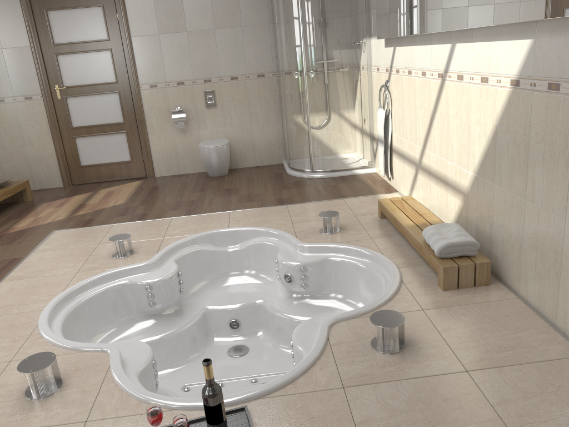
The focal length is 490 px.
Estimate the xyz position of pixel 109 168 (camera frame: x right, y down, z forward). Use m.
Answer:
(-2.06, -0.53, 5.79)

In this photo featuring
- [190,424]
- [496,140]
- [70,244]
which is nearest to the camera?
[190,424]

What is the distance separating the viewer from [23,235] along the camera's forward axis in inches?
164

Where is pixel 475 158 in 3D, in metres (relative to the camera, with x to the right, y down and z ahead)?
(1.09, -0.31, 2.81)

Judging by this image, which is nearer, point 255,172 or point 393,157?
point 393,157

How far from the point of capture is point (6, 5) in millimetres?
5165

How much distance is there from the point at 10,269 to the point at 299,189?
8.24 ft

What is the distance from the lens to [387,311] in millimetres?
2207

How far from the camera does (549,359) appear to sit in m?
1.99

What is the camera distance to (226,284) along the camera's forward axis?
3.78 m

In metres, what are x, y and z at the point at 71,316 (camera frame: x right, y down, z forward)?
(-1.25, 0.60, 2.91)

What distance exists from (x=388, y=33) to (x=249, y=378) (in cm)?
279

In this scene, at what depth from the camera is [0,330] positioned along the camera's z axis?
2.63 metres

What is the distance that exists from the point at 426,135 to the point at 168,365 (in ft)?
7.83

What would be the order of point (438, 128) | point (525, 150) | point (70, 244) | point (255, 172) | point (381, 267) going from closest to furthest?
1. point (525, 150)
2. point (381, 267)
3. point (438, 128)
4. point (70, 244)
5. point (255, 172)

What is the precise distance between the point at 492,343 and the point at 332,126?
3.21 meters

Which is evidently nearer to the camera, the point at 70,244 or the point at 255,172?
the point at 70,244

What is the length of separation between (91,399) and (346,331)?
1139 millimetres

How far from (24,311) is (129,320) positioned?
66cm

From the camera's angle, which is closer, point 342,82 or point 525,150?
point 525,150

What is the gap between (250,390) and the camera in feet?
6.37

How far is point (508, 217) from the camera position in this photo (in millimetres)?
2519

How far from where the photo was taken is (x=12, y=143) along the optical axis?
559cm
